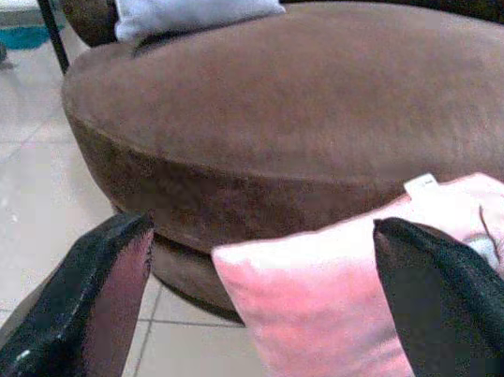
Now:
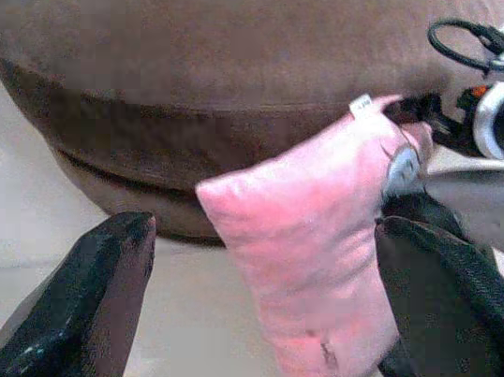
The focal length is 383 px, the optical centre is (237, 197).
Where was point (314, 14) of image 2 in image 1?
[367, 86]
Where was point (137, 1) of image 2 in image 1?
[193, 70]
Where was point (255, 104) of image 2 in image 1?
[294, 172]
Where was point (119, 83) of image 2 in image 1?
[162, 143]
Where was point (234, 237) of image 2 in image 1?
[250, 314]
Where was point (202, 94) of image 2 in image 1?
[240, 159]
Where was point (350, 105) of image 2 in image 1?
[405, 183]
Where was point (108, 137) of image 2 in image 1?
[150, 196]
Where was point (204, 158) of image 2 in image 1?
[241, 226]
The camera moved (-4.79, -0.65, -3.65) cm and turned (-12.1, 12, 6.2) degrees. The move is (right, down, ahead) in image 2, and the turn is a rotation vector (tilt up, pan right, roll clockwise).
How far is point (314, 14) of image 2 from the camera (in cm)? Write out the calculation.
In image 1: (367, 86)
Lens distortion: small
Without the rotation = (367, 86) rotated by (12.1, -12, -6.2) degrees = (272, -11)
Parallax in x = 272 - 314 = -42 px
Pixels from centre = 272 - 237 = 35 px
Depth = (focal length * move right - pixels from centre * move ahead) / parallax = (383 * (-4.79) - 35 * (-3.65)) / (-42) = (-1834.57 - (-127.75)) / (-42) = -1706.82 / (-42) = 40.6 cm
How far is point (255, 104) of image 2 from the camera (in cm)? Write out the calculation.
In image 1: (294, 172)
Lens distortion: small
Without the rotation = (294, 172) rotated by (12.1, -12, -6.2) degrees = (206, 87)
Parallax in x = 206 - 255 = -49 px
Pixels from centre = 206 - 237 = -31 px
Depth = (focal length * move right - pixels from centre * move ahead) / parallax = (383 * (-4.79) - (-31) * (-3.65)) / (-49) = (-1834.57 - 113.15) / (-49) = -1947.72 / (-49) = 39.7 cm
